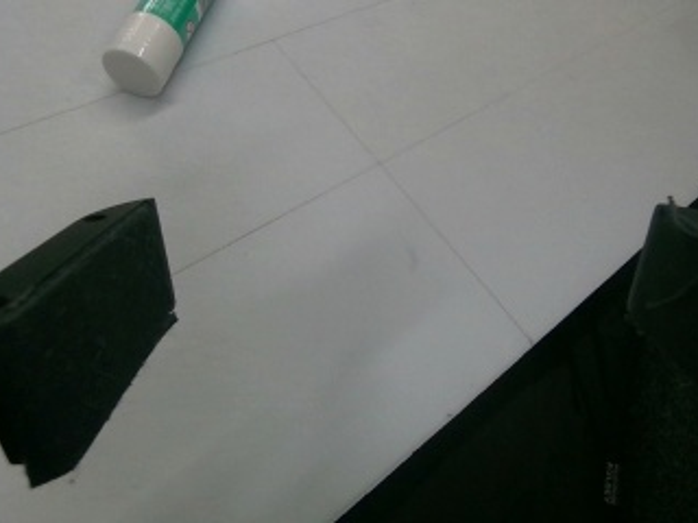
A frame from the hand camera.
> What's the distance from my viewpoint to point (114, 495)? Report lengths in centimetres.
15
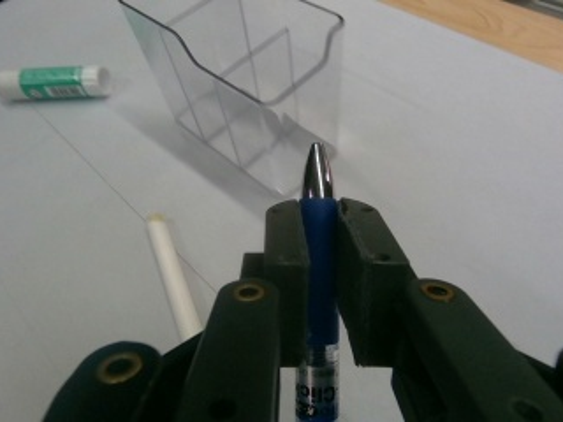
> What's the distance from my viewpoint to point (62, 46)? Report lengths in centimetres.
38
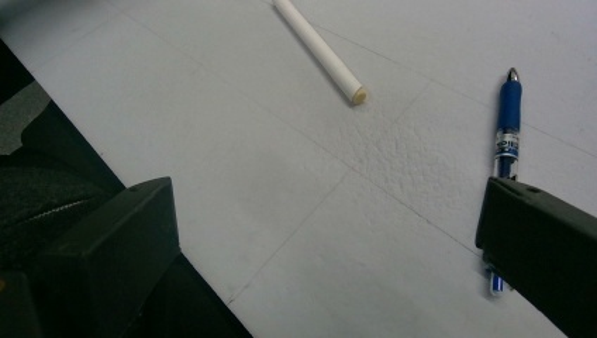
> What's the distance from my viewpoint to point (296, 202)? Report lengths in centimetres.
19
